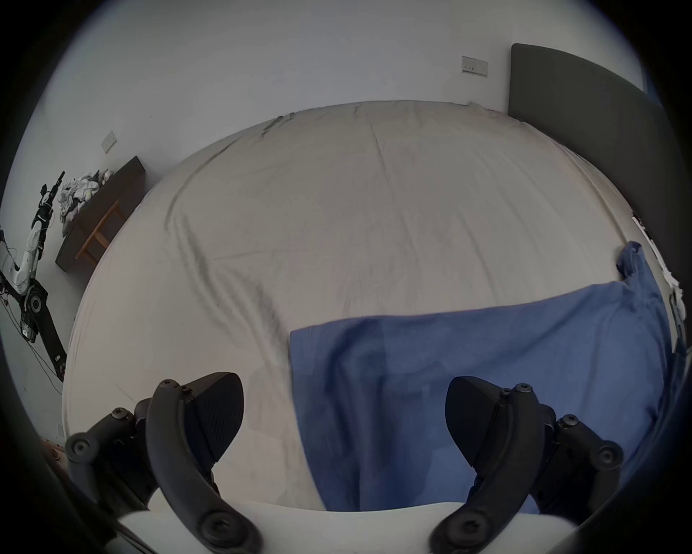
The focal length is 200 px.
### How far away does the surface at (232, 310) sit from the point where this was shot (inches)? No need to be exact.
7

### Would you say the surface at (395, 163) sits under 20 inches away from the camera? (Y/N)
Y

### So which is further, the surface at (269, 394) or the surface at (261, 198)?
surface at (261, 198)

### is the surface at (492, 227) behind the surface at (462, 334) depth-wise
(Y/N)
Y

